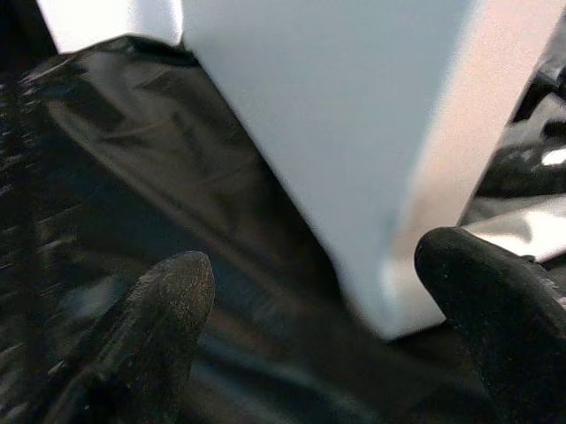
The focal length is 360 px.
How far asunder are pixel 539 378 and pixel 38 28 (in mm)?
624

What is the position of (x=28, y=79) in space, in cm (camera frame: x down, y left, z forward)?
(-15.0, 29.4, 40.4)

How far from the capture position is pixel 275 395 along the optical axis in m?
0.185

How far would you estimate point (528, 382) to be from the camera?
0.064 meters

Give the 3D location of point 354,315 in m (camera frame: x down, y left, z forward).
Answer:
(0.063, -0.040, 0.219)

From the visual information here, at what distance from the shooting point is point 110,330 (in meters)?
0.064

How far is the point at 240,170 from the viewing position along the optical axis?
30.2 cm

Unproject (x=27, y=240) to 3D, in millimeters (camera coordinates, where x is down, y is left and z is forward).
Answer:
(20, 180, 246)

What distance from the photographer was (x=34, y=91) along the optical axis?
38.5cm

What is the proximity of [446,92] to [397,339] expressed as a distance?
0.148 metres

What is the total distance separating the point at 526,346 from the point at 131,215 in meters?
0.255

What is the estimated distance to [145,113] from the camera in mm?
351

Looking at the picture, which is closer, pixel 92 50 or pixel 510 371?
pixel 510 371

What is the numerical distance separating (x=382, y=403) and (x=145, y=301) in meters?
0.160

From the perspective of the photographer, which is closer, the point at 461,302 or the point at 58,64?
the point at 461,302

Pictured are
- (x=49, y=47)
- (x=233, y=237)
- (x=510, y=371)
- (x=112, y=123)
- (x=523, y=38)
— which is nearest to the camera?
(x=510, y=371)

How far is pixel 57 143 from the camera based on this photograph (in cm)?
32.2

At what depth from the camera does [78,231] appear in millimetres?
251

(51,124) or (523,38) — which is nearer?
(523,38)

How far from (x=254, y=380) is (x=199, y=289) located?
120 millimetres

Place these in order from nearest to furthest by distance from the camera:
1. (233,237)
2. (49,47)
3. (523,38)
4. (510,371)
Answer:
(510,371)
(523,38)
(233,237)
(49,47)

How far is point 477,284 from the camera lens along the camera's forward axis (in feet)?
0.260

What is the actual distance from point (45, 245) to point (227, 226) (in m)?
0.124
